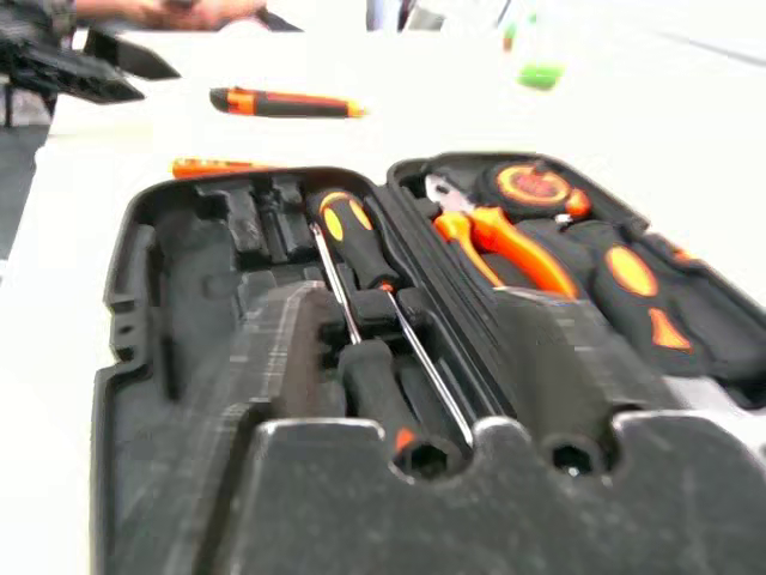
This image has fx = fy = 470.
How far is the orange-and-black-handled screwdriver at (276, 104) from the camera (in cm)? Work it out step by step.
Actual size ≈ 14.6 cm
Endpoints: (209, 98), (365, 113)
Apparent size = √((365 - 209)² + (113 - 98)²) = 157 px
Distance from the camera = focal length · actual size / apparent size = 470 · 14.6 / 157 = 43.7 cm
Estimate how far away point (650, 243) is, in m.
0.27
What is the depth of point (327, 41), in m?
0.68
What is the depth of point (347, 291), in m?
0.23
